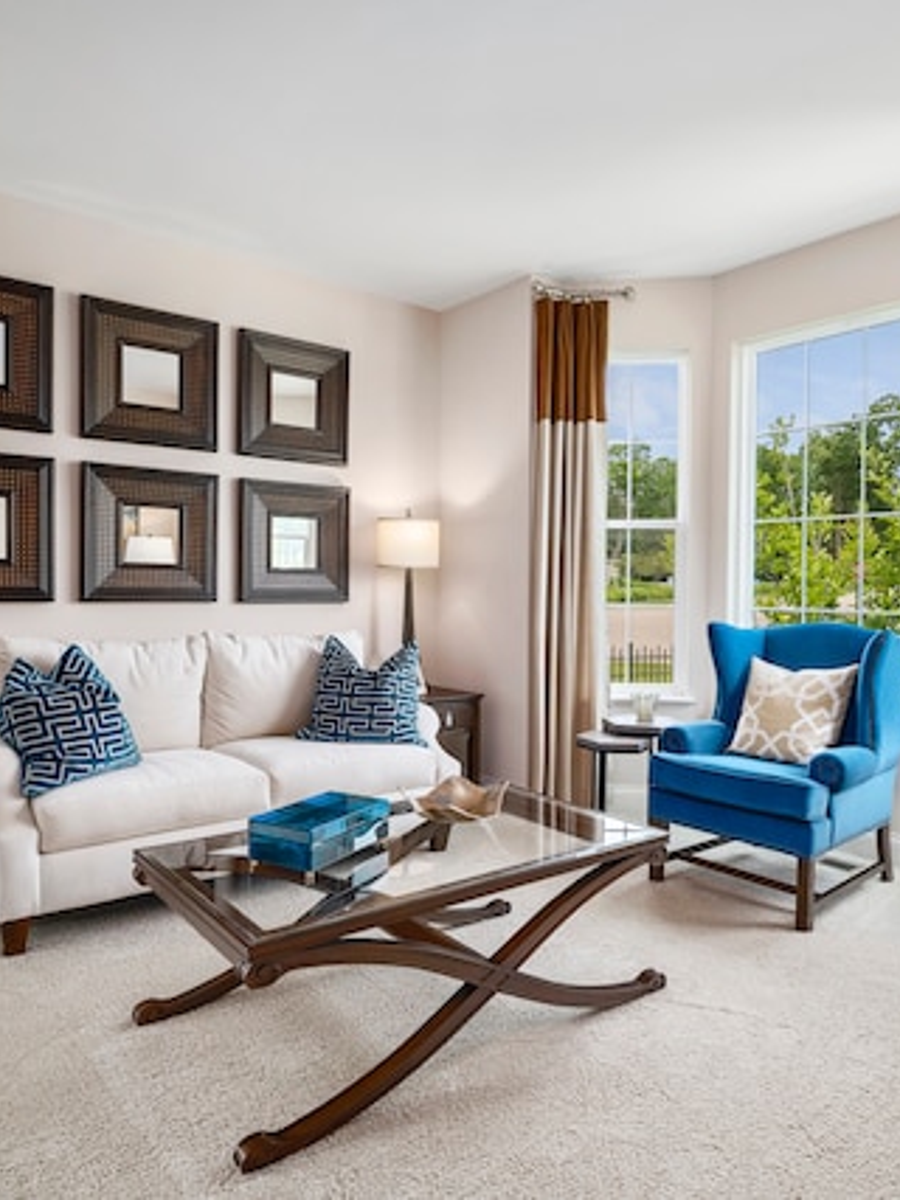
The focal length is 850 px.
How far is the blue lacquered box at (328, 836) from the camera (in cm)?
206.2
